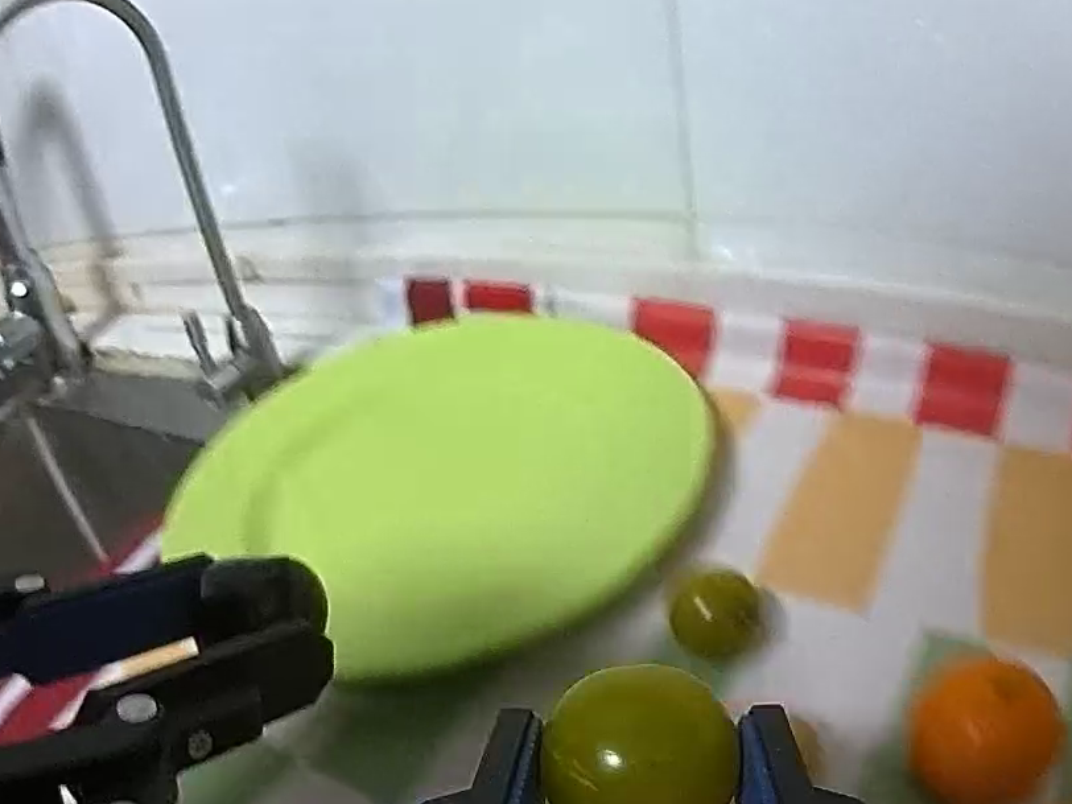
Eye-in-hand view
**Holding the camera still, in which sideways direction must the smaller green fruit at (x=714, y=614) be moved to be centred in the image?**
left

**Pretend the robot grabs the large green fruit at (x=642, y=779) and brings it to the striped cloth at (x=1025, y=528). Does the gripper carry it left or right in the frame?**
right

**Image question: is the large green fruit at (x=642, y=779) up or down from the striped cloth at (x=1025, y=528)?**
down

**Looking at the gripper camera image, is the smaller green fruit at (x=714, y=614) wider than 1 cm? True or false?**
true

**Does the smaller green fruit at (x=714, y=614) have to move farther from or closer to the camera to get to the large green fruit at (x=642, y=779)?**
closer

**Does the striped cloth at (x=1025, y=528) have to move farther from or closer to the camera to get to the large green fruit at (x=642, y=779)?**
closer

